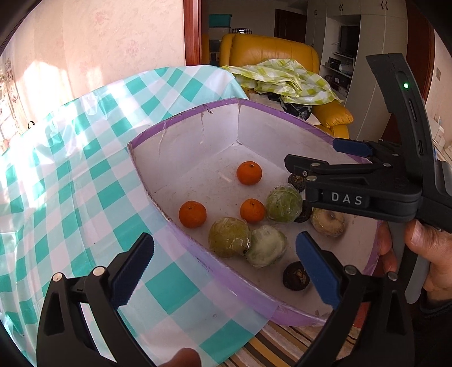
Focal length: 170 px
Pretend the robot grabs the green-checked cloth at (283, 77) and brings it to the orange at (192, 212). Does the gripper carry it left or right in the frame? left
Camera-relative depth: does the orange at (192, 212) move closer or farther to get to the green-checked cloth at (283, 77)? farther
The dark wrinkled fruit at (295, 278) is fixed in place; which horizontal direction should the orange at (192, 212) be shifted to reach it? right
